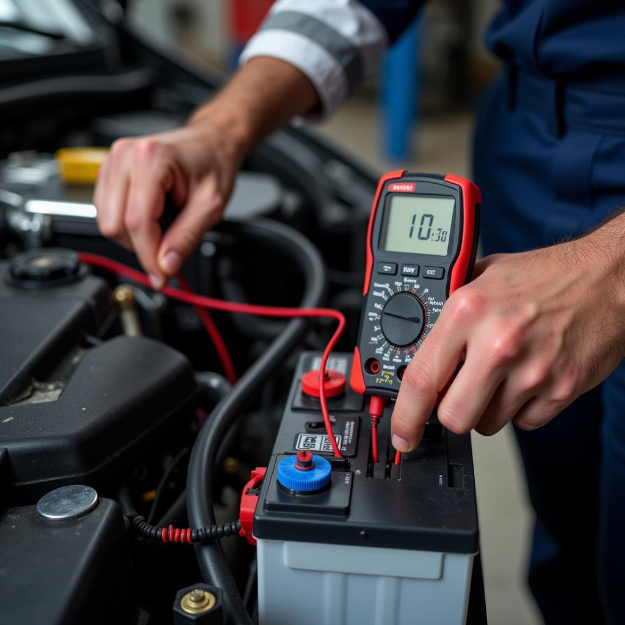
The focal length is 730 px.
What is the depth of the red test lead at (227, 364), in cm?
77.7
